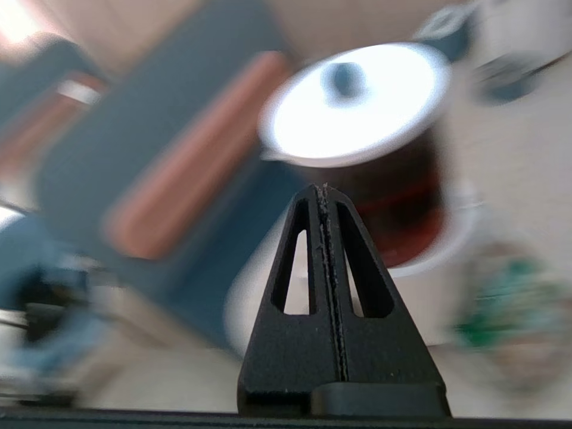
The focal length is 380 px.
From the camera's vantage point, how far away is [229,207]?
5.222 feet

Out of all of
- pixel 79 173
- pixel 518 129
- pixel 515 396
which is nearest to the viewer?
pixel 515 396

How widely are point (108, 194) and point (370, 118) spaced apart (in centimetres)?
114.1

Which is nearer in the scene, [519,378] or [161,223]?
[519,378]

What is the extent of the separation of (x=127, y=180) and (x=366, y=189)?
1.14 metres

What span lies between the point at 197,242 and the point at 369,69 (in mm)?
1229

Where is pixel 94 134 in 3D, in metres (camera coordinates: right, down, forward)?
(-0.615, -0.256, 1.216)

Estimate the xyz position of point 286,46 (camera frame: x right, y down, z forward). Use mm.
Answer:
(4, -729, 1645)

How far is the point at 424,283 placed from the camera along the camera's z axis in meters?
0.47

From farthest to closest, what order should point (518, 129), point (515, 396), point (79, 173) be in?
point (79, 173)
point (518, 129)
point (515, 396)

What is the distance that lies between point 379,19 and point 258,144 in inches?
25.96

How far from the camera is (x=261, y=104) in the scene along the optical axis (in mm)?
1585

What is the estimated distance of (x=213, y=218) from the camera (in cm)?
154.2

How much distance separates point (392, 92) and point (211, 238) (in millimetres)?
1264

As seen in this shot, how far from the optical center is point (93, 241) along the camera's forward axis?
1.27m

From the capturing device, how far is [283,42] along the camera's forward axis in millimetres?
1627

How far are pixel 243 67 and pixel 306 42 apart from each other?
0.28 meters

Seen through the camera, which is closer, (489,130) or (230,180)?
(489,130)

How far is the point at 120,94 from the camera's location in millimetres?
1245

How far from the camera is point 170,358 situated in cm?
178.9

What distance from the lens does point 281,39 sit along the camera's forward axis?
1622mm

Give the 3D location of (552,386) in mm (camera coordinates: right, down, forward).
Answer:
(350, 227, 495)

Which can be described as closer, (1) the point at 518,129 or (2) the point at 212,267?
(1) the point at 518,129
